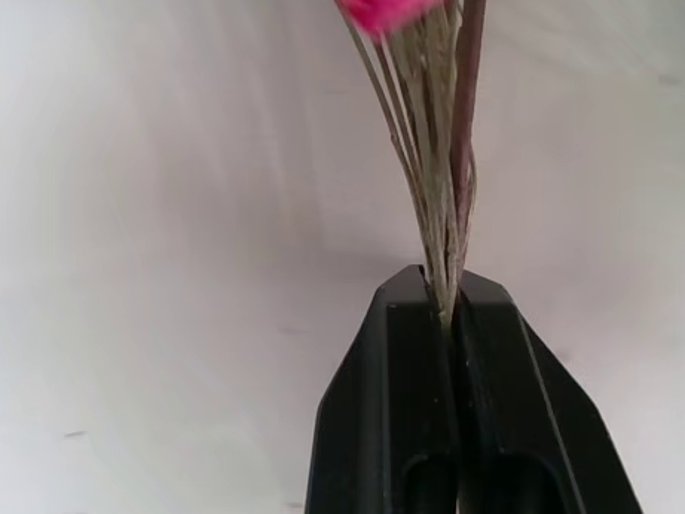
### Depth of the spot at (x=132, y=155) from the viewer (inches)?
4.4 inches

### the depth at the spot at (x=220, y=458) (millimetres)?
113 millimetres

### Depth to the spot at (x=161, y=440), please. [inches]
4.4 inches

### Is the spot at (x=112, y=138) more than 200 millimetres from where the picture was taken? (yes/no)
no

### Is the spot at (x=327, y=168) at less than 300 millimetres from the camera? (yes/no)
yes

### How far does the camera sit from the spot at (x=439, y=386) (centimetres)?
6.8 centimetres

